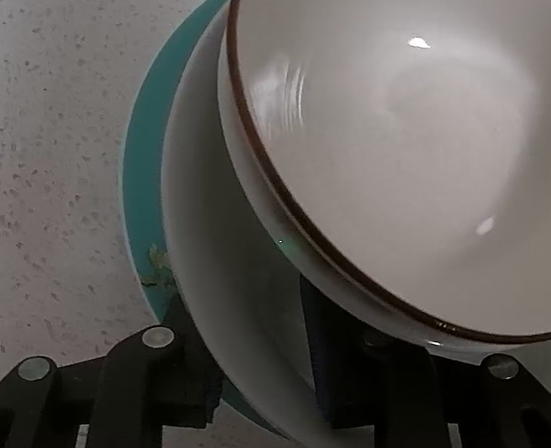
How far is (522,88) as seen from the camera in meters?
0.105

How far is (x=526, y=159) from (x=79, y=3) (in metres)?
0.241

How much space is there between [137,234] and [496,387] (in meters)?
0.110

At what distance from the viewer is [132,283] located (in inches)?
6.91

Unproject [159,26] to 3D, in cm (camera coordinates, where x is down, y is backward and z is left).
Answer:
(-10.8, -20.4, 6.5)

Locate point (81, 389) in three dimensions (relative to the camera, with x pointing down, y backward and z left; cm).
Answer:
(3.4, -7.0, 3.7)

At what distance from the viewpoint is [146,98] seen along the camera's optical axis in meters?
0.133

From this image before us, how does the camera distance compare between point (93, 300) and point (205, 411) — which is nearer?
point (205, 411)

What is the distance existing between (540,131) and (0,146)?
23.4cm

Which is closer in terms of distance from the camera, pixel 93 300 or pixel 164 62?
pixel 164 62

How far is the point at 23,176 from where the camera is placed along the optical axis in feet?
0.581

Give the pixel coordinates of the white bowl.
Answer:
[239, 314]

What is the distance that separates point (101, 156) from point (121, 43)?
67 mm

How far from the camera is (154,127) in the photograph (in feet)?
0.435

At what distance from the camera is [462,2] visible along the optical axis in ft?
0.311

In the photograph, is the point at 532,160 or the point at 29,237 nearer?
the point at 532,160

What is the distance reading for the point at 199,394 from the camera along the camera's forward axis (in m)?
0.072

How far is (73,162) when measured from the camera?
18.2cm
